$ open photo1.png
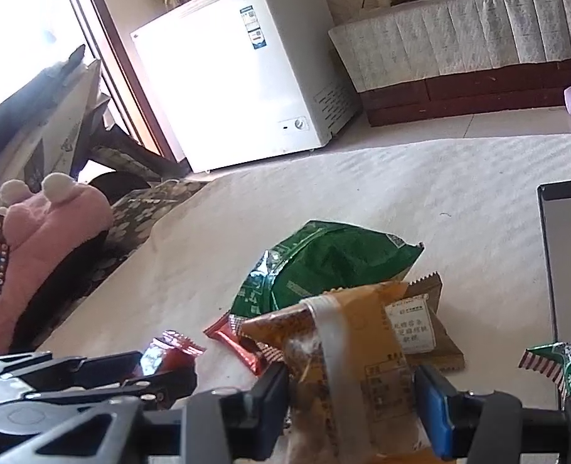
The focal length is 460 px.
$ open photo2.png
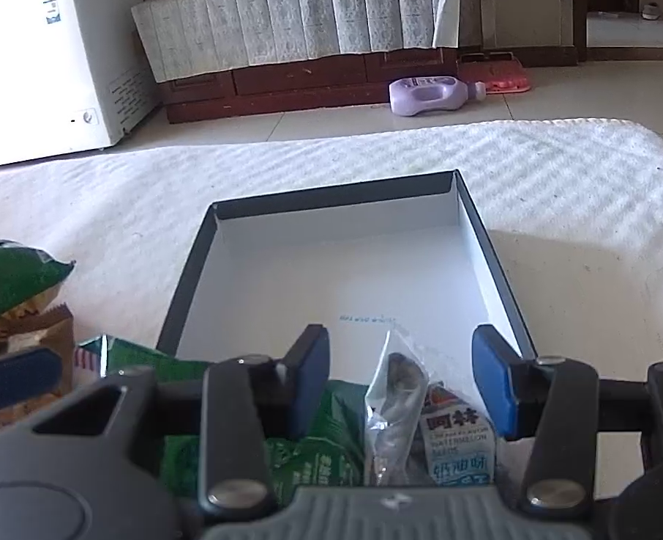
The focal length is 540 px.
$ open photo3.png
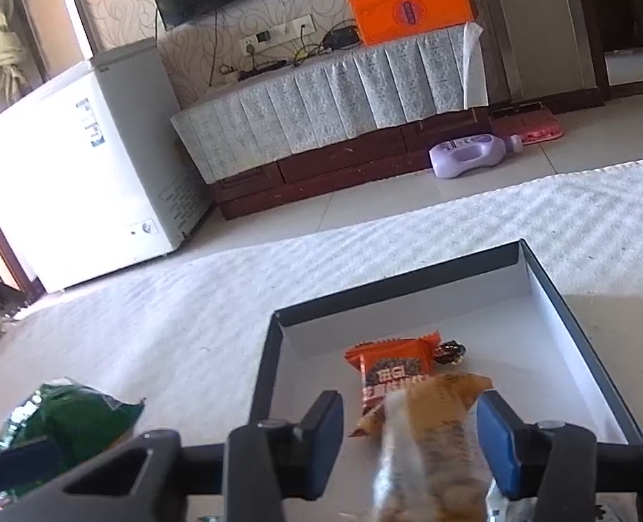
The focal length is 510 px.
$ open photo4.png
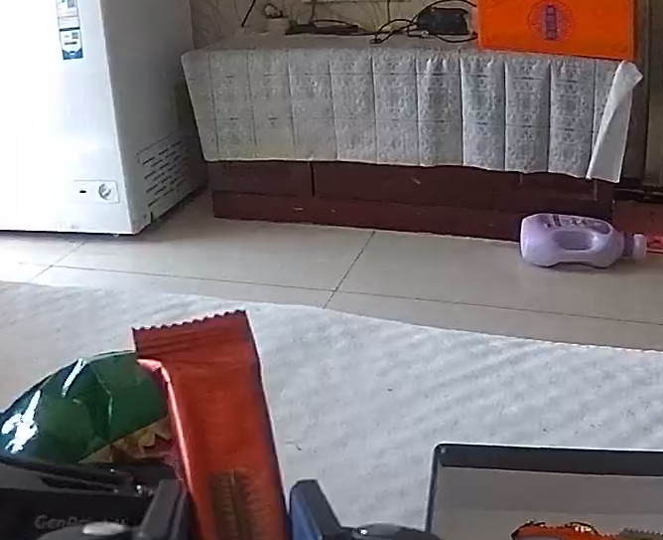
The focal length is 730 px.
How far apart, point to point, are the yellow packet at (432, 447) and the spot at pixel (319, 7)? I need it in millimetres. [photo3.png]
2162 millimetres
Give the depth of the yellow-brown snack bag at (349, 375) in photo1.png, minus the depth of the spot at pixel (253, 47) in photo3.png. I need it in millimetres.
-2027 millimetres
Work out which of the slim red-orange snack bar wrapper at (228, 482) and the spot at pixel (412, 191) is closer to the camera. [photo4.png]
The slim red-orange snack bar wrapper at (228, 482)
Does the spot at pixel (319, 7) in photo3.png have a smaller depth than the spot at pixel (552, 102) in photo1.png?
No
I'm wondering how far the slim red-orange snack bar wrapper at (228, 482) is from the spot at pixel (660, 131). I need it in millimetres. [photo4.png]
2227 millimetres
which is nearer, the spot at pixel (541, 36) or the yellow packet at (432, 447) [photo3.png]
The yellow packet at (432, 447)
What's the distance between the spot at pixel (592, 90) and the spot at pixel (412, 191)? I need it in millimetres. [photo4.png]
556 millimetres
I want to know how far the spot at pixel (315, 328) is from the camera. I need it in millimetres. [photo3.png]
336 millimetres
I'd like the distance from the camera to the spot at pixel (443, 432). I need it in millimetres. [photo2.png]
186 millimetres
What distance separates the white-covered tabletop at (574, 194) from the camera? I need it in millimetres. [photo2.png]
379 millimetres
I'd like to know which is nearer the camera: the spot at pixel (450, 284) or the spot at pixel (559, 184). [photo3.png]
The spot at pixel (450, 284)
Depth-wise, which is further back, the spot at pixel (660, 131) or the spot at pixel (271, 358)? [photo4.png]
The spot at pixel (660, 131)
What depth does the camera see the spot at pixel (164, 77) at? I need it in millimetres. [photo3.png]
2125 millimetres
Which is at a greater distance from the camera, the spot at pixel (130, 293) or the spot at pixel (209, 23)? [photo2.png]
The spot at pixel (209, 23)
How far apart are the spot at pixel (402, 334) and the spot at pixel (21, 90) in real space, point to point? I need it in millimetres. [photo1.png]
1279 millimetres
